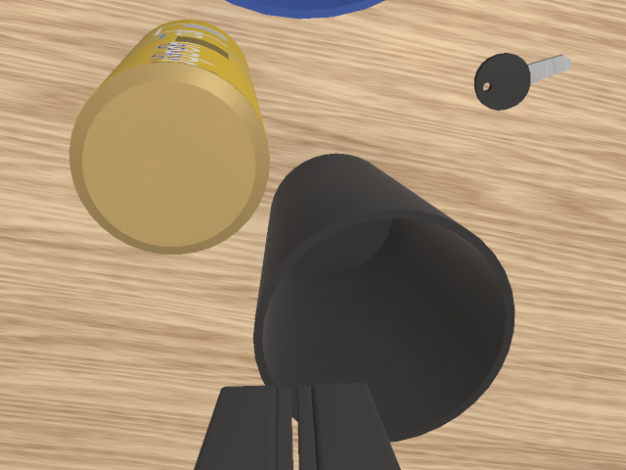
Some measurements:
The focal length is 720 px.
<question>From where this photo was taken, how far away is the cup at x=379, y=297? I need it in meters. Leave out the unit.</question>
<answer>0.320</answer>
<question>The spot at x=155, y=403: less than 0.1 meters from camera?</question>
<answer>no</answer>
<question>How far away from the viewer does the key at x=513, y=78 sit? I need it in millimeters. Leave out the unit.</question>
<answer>324</answer>
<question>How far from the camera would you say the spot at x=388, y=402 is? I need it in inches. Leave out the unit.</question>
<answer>10.4</answer>
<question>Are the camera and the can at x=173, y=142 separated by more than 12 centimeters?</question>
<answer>yes</answer>
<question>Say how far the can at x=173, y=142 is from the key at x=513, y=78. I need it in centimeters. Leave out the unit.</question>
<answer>19.3</answer>
